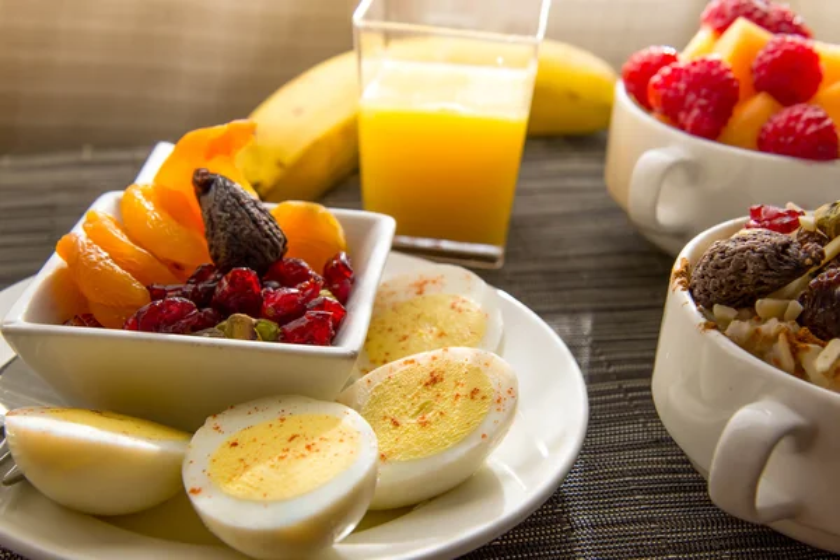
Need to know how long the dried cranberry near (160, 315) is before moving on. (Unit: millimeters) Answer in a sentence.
The real-world length of the dried cranberry near (160, 315) comes to approximately 21 millimeters.
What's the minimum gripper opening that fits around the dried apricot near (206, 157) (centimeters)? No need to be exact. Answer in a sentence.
To grasp the dried apricot near (206, 157), the gripper must open about 3 centimeters.
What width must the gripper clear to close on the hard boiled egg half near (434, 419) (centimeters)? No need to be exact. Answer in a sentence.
The hard boiled egg half near (434, 419) measures 4 centimeters across.
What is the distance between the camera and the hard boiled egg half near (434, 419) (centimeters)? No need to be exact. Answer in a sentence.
Seen from the camera, the hard boiled egg half near (434, 419) lies at a depth of 38 centimeters.
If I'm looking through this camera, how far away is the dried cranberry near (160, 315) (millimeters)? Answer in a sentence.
The dried cranberry near (160, 315) is at a depth of 386 millimeters.
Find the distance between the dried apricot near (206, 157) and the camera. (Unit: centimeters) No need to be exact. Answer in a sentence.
Along the camera's viewing axis, the dried apricot near (206, 157) is 44 centimeters out.
